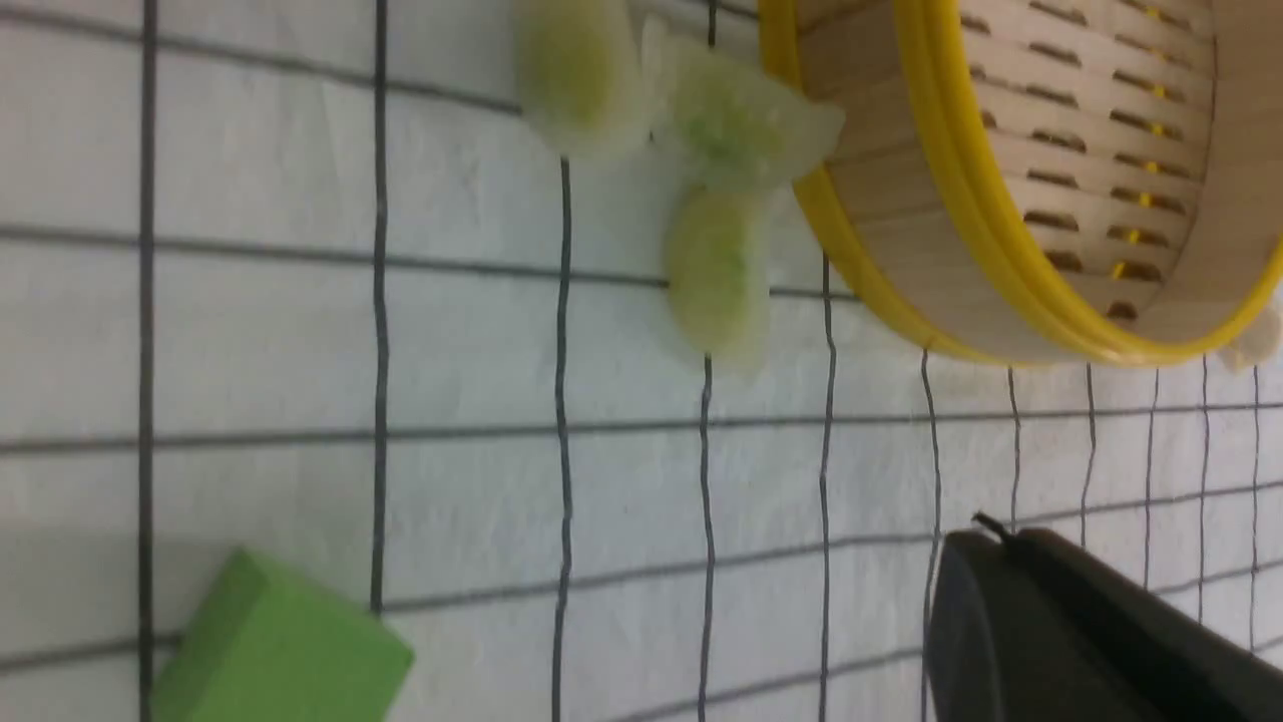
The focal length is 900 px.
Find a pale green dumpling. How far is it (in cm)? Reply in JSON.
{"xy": [750, 133], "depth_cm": 25.2}
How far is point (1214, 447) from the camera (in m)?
0.431
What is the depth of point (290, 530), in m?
0.206
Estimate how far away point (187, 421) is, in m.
0.194
